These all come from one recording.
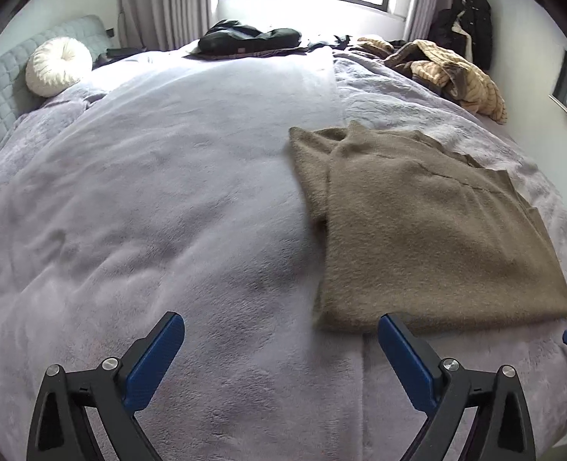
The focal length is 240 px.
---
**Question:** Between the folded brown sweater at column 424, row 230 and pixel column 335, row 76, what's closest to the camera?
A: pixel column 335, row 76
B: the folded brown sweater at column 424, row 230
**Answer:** B

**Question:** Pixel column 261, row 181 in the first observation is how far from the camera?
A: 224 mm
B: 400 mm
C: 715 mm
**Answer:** A

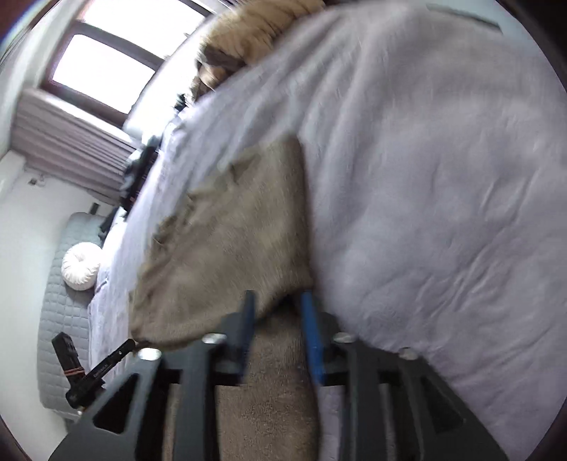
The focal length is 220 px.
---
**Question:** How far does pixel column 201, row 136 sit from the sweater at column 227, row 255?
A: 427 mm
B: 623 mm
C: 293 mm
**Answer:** C

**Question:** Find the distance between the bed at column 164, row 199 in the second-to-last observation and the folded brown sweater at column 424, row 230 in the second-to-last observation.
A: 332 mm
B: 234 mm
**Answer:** B

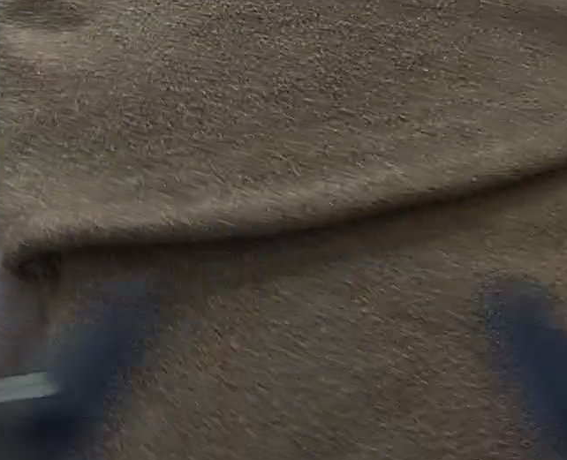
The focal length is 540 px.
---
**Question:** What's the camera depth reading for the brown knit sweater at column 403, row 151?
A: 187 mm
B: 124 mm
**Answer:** A

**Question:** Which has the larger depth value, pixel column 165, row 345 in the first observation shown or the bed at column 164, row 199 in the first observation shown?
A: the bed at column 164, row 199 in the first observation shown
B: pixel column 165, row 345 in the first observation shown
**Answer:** A

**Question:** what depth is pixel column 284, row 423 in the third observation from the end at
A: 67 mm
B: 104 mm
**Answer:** B

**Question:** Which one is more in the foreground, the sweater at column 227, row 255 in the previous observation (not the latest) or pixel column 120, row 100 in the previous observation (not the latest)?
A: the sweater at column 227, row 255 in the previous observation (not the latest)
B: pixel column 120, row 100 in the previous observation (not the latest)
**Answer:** A

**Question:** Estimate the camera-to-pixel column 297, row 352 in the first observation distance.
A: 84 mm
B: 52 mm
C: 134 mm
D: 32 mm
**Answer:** C

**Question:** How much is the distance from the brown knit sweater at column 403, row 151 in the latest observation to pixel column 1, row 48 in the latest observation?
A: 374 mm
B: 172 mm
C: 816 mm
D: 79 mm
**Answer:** B

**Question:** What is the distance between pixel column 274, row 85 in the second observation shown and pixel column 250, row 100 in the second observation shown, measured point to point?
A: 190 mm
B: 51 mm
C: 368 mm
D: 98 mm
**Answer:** B

